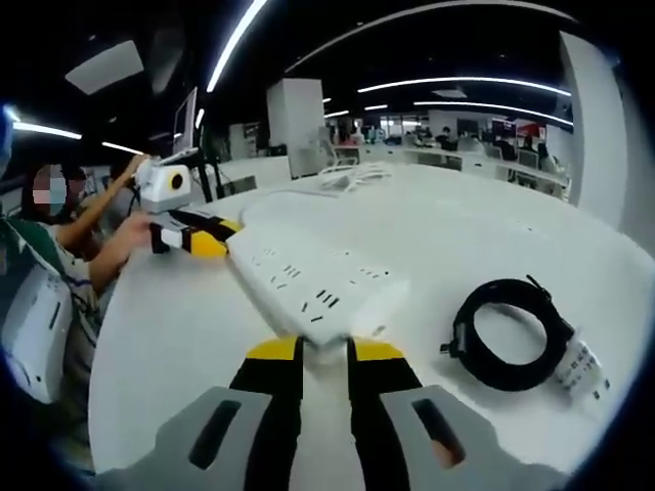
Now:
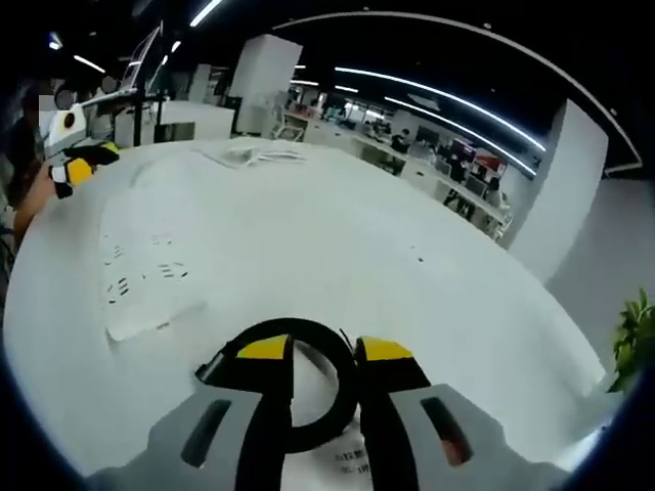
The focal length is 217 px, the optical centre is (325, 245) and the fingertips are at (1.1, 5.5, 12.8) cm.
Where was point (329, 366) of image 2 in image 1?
[529, 319]
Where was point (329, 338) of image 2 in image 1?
[527, 291]
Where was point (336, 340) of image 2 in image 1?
[532, 290]
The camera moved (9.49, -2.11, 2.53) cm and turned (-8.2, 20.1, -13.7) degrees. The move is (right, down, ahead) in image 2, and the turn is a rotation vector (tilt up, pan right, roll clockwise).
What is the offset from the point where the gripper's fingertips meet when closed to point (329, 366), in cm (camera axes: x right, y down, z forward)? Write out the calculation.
Match in image 1: (529, 319)
Lens distortion: too large to triangulate
Depth ≈ 14.9 cm
Right of the camera ≈ 0.3 cm
Down from the camera ≈ 9.4 cm
From the fingertips = (right, down, depth) - fingertips = (0.3, 9.4, 14.9) - (1.1, 5.5, 12.8) = (-0.8, 3.9, 2.1) cm
Between the fingers? no
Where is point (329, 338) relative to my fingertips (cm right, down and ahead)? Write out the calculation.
Match in image 1: (527, 291)
Lens distortion: too large to triangulate
Depth ≈ 14.5 cm
Right of the camera ≈ 0.2 cm
Down from the camera ≈ 6.6 cm
From the fingertips = (right, down, depth) - fingertips = (0.2, 6.6, 14.5) - (1.1, 5.5, 12.8) = (-0.9, 1.1, 1.7) cm
Between the fingers? no
